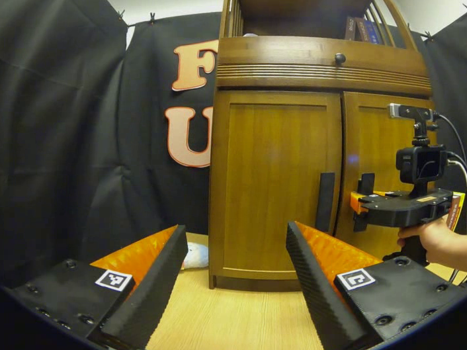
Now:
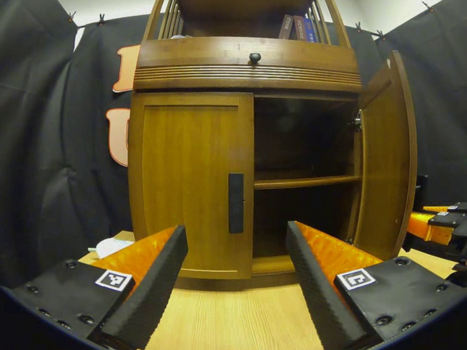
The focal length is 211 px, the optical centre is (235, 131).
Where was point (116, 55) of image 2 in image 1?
[173, 53]
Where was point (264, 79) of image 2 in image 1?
[347, 80]
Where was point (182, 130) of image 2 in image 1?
[272, 129]
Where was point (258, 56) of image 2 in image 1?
[342, 57]
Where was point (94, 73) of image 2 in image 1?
[149, 71]
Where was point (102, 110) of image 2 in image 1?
[160, 108]
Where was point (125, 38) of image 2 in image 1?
[179, 37]
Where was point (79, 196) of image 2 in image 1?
[131, 194]
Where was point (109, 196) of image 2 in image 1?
[164, 195]
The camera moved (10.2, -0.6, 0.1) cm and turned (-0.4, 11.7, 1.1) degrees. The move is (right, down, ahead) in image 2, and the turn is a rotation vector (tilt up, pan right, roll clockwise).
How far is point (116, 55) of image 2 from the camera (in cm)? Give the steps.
In image 1: (173, 53)
Lens distortion: too large to triangulate
Depth by eye ≈ 99.2 cm
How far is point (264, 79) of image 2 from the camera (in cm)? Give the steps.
In image 1: (347, 80)
Lens distortion: too large to triangulate
Depth by eye ≈ 47.6 cm
